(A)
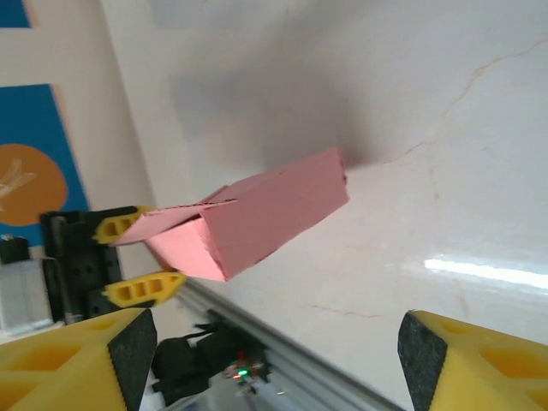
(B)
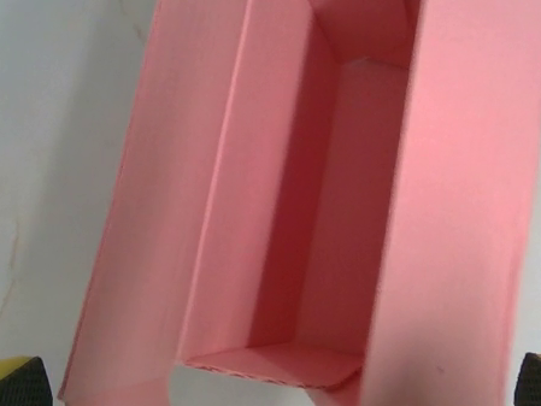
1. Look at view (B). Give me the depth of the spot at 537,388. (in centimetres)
around 8.6cm
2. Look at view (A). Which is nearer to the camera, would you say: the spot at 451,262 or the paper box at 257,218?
the paper box at 257,218
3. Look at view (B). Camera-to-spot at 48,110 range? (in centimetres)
around 26.5cm
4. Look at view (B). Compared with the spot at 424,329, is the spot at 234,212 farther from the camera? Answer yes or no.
yes
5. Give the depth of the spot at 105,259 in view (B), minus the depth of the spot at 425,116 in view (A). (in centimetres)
-9.2cm
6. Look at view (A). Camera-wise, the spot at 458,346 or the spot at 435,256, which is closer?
the spot at 458,346
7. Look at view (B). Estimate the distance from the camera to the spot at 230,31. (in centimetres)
around 14.9cm
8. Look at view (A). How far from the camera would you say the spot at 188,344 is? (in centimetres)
around 53.7cm
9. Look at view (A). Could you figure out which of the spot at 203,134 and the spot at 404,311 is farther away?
the spot at 203,134
